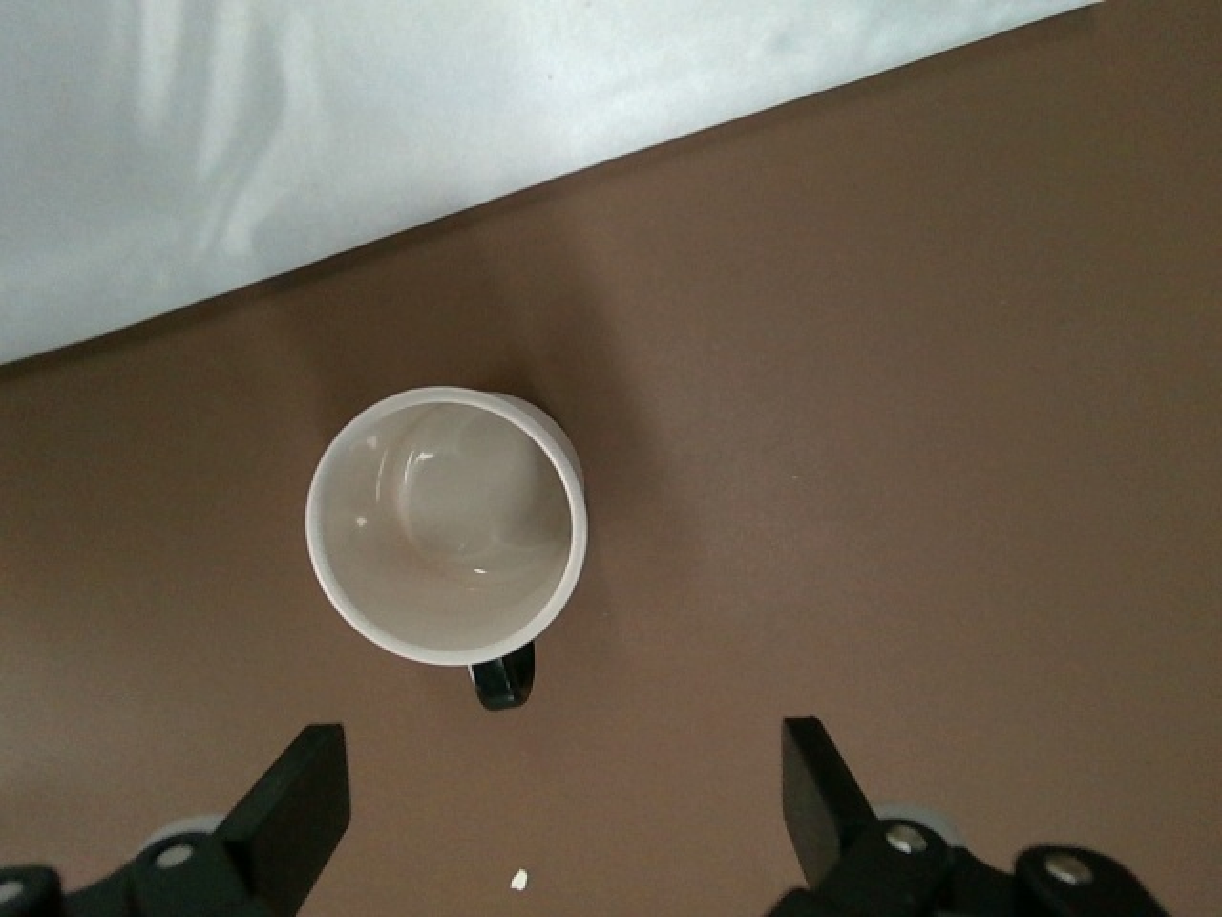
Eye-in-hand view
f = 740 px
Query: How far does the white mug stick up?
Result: I'd say 84 mm.
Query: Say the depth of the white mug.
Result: Around 332 mm.
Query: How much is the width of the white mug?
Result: About 98 mm across.
